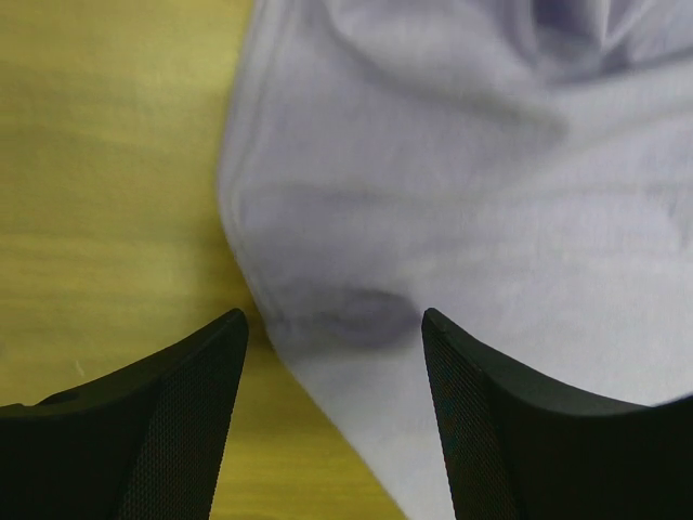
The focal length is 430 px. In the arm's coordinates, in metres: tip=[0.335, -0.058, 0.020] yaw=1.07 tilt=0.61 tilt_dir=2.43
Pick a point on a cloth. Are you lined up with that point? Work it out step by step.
Cloth: pixel (480, 161)
Spot straight below the gripper: (329, 311)
Offset right in the image: about 0.053 m
Offset up in the image: about 0.053 m
Image right, in the arm's axes = (cos(yaw), sin(yaw)) = (cos(1.07), sin(1.07)) = (0.480, 0.877)
Image up, in the arm's axes = (-sin(yaw), cos(yaw)) = (-0.877, 0.480)
Move = offset right * image right + offset up * image up = 0.053 * (0.480, 0.877) + 0.053 * (-0.877, 0.480) = (-0.021, 0.072) m
Goal = tip + move = (0.335, -0.058) + (-0.021, 0.072) = (0.314, 0.014) m
Distance to move = sqrt((-0.021)^2 + 0.072^2) = 0.075 m
Lined up (within 0.02 m)? 0.075 >= 0.02, so no
